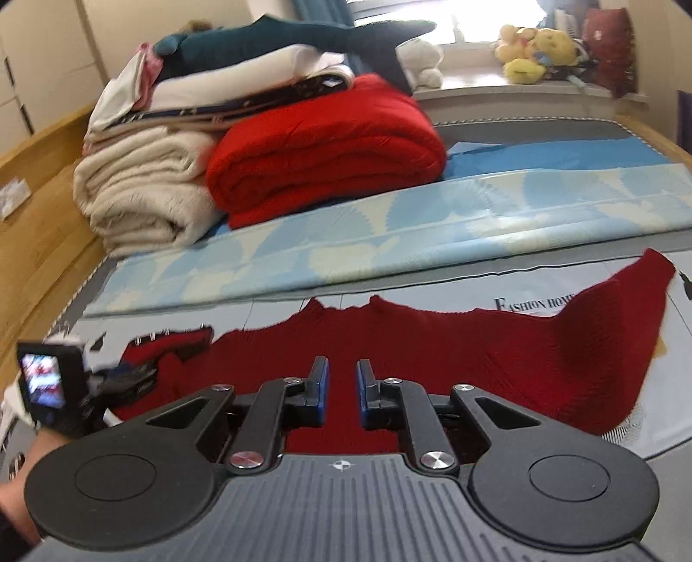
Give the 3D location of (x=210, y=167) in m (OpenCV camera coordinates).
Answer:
(-0.318, -0.290, 0.686)

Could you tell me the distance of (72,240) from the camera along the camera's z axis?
2.769 ft

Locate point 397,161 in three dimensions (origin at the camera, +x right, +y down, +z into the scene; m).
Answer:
(0.114, -0.272, 0.641)

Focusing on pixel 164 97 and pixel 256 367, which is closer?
pixel 256 367

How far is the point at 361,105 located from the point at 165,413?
690mm

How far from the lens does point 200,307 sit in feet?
1.968

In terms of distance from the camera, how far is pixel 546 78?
2.721 feet

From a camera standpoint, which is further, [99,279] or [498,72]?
[498,72]

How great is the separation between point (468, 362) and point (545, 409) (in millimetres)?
108

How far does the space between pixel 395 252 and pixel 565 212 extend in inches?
13.44

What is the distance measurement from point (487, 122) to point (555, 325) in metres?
0.886

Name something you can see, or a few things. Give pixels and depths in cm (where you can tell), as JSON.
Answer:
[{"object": "light blue patterned mat", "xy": [389, 225], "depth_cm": 61.3}, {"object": "dark red knit garment", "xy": [498, 355], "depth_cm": 33.9}, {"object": "grey bed cover", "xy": [667, 483]}, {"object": "folded red blanket", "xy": [329, 147], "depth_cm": 62.6}]

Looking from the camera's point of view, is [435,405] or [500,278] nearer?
[435,405]

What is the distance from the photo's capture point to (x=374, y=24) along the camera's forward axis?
22.84 inches

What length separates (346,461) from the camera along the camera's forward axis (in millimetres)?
58

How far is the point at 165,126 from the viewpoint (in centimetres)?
70.2

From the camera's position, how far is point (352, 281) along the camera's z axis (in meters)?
0.536

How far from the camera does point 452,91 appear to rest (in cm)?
91.4
